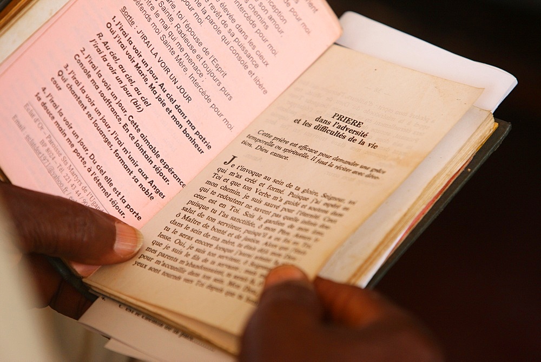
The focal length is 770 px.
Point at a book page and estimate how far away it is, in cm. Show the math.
Pixel: (290, 187)
Endpoints: (133, 301), (439, 78)
Span in pixels = sqrt((439 - 133)**2 + (301 - 78)**2) = 379 px
Physical span ~ 13.5 cm
Depth = focal length * physical span / span in pixels = 770 * 13.5 / 379 = 27.4 cm
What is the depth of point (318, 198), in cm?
26.7
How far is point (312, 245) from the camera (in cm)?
24.9
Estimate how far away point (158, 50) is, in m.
0.295
